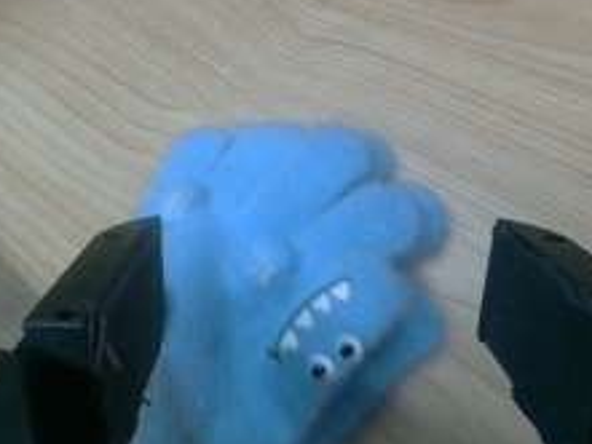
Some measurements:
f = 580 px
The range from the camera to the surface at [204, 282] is 0.146 metres.
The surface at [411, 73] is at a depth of 0.186 metres.
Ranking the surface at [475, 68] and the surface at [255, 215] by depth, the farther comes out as the surface at [475, 68].
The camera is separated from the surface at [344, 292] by 0.135 metres.
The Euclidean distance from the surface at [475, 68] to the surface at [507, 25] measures 0.020 metres.
